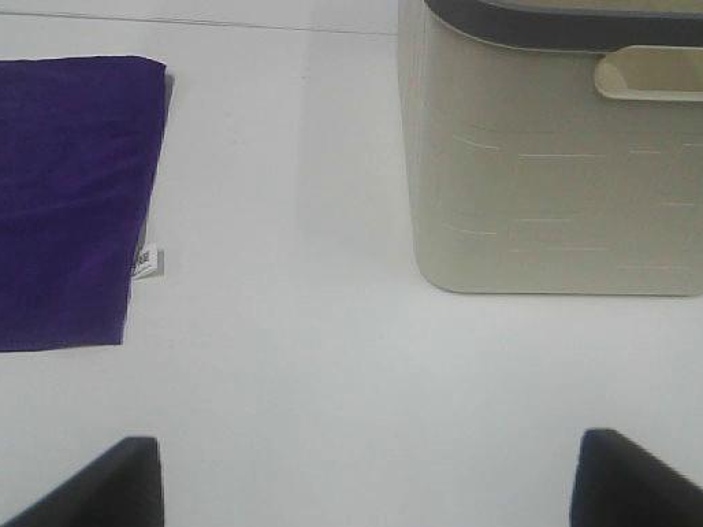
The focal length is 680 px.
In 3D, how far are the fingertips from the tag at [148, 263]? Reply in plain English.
Close to 38.9cm.
